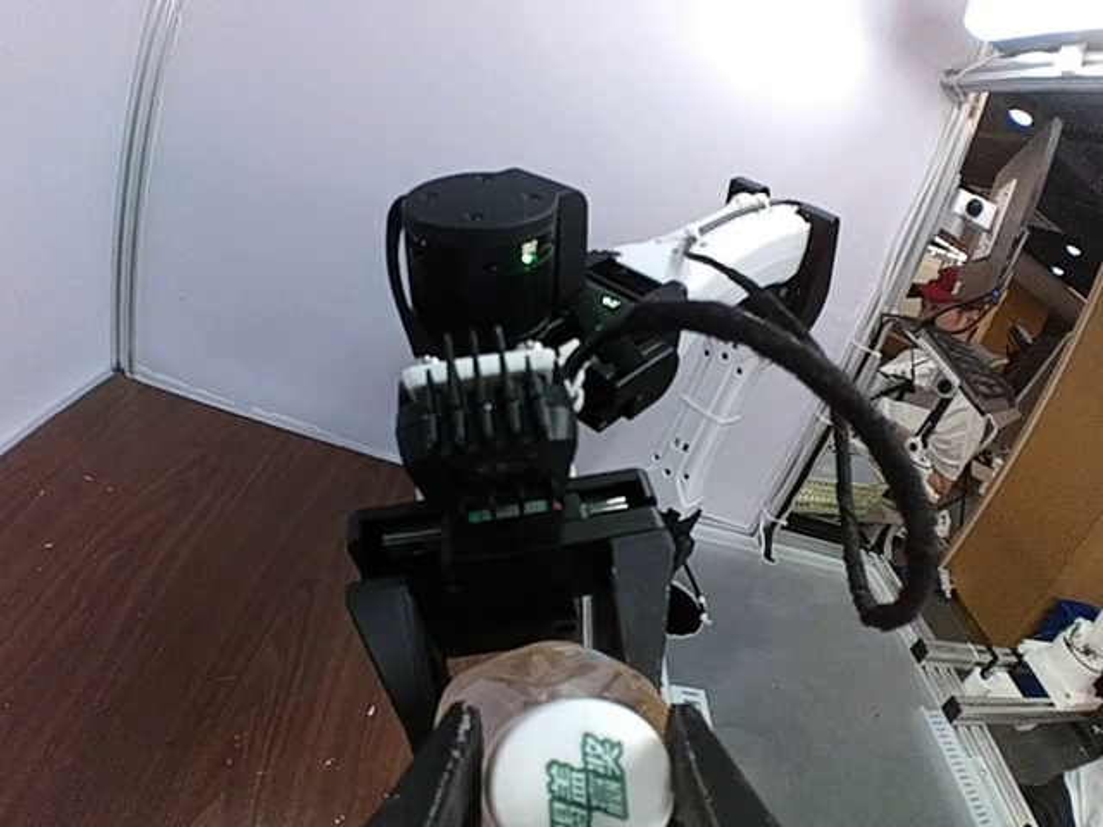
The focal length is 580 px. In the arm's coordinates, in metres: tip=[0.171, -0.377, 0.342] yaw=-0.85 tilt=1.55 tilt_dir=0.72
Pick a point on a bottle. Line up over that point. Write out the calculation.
Bottle: pixel (573, 719)
Going straight down, the gripper lands at: (573, 731)
Error right in the picture ≈ -0.005 m
Error up in the picture ≈ -0.007 m, ignoring height (the point only appears above the landing spot because of the viewpoint)
Picture right, in the arm's axes = (cos(yaw), sin(yaw)) = (cos(-0.85), sin(-0.85)) = (0.660, -0.751)
Picture up, in the arm's axes = (-sin(yaw), cos(yaw)) = (0.751, 0.660)
Move = error right × picture right + error up × picture up = -0.005 × (0.660, -0.751) + (-0.007) × (0.751, 0.660) = (-0.009, -0.001) m
New position = tip + move = (0.171, -0.377) + (-0.009, -0.001) = (0.162, -0.378) m
Length of the move = √((-0.009)² + (-0.001)²) = 0.009 m
Lined up already (within 0.02 m)? 0.009 < 0.02, so yes
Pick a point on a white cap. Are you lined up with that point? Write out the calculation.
White cap: pixel (579, 758)
Going straight down, the gripper lands at: (573, 731)
Error right in the picture ≈ -0.002 m
Error up in the picture ≈ -0.013 m
Picture right, in the arm's axes = (cos(yaw), sin(yaw)) = (cos(-0.85), sin(-0.85)) = (0.660, -0.751)
Picture up, in the arm's axes = (-sin(yaw), cos(yaw)) = (0.751, 0.660)
Move = error right × picture right + error up × picture up = -0.002 × (0.660, -0.751) + (-0.013) × (0.751, 0.660) = (-0.011, -0.007) m
New position = tip + move = (0.171, -0.377) + (-0.011, -0.007) = (0.160, -0.384) m
Length of the move = √((-0.011)² + (-0.007)²) = 0.013 m
Lined up (within 0.02 m)? 0.013 < 0.02, so yes
